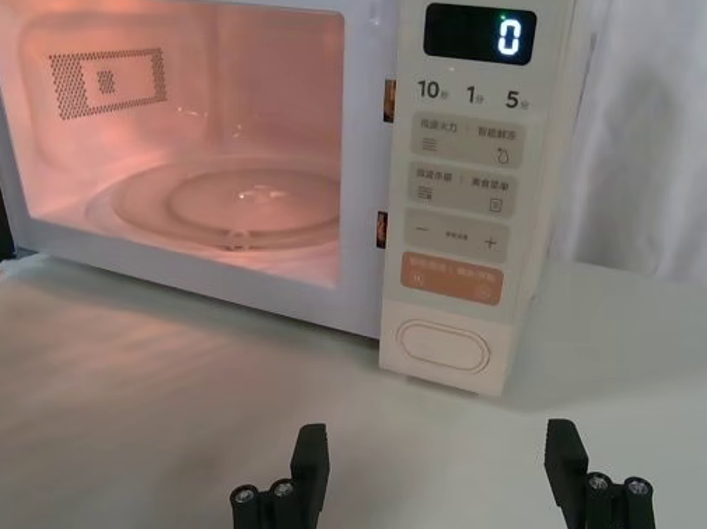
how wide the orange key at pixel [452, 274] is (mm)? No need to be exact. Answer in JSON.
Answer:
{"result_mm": 22}
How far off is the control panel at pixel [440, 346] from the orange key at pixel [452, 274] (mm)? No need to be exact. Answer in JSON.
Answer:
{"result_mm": 50}
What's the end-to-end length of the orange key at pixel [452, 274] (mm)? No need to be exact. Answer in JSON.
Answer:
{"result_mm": 58}
